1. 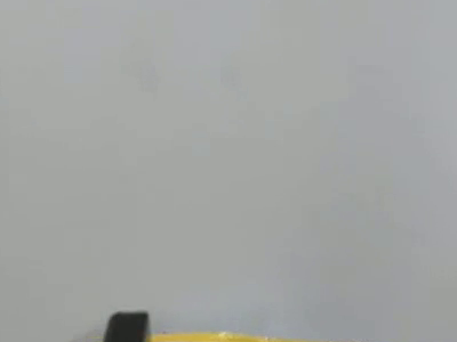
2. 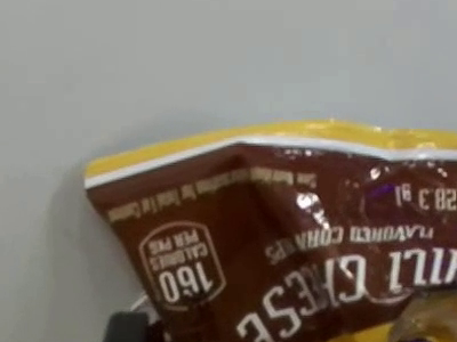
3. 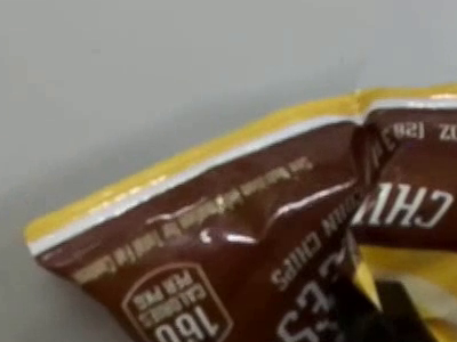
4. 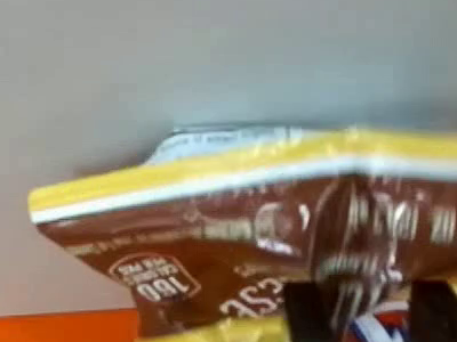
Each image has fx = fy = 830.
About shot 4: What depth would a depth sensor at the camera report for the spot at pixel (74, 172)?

209 millimeters

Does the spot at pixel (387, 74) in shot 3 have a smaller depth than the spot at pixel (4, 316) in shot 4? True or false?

True

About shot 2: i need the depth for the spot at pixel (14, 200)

201 millimeters

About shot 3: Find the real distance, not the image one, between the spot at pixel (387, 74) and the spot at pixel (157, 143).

56 millimeters

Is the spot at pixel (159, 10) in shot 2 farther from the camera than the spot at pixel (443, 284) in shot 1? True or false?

False

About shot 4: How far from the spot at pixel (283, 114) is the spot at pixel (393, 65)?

28 millimeters

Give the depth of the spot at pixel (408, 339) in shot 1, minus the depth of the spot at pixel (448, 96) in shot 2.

85 millimeters

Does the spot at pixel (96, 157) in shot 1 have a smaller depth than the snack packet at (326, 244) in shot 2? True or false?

False

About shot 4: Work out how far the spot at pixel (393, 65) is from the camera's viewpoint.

184 millimeters

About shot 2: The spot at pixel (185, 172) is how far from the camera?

189 millimeters

